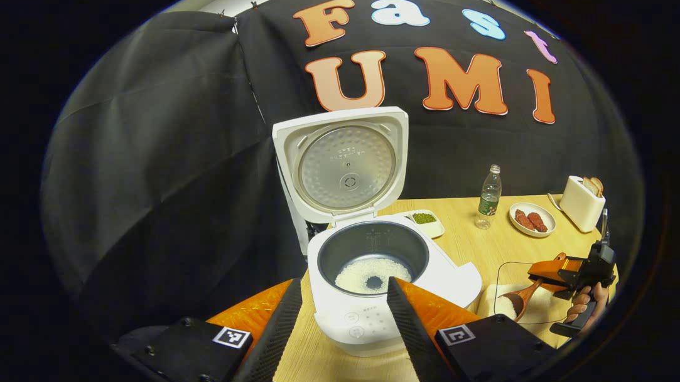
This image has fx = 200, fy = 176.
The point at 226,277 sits 24.9 inches from the camera.
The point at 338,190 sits 16.5 inches from the camera.
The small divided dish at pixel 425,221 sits 24.6 inches from the camera.
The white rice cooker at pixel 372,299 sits 9.2 inches from the camera.
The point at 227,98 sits 25.8 inches from the camera.
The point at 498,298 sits 10.0 inches from the camera.
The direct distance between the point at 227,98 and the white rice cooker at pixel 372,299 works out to 35.3 inches.
